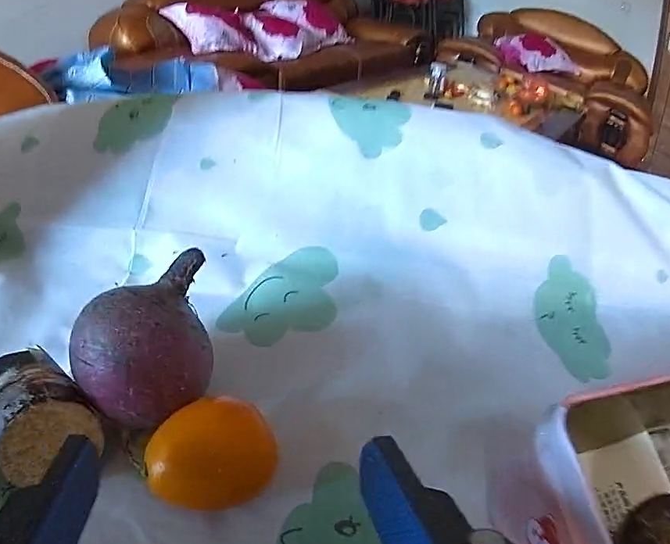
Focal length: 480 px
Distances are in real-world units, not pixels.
- How far off is the point at [169, 32] from the point at [15, 282]?
- Approx. 2272 mm
- How far off is the point at [280, 248] from the point at [342, 10]?
- Approx. 3460 mm
- How far off is the point at [198, 162] from the point at [274, 65]?
- Approx. 2082 mm
- Find the depth of the point at [198, 162].
- Approx. 244 mm
- For the point at [309, 388] and the point at [280, 248], which is farther from the camera?
- The point at [280, 248]
- Tell me the distance from the viewpoint to the point at [169, 32].
- Approx. 2047 mm
- What is the distance between the camera and the point at [342, 10]?
- Approx. 3136 mm
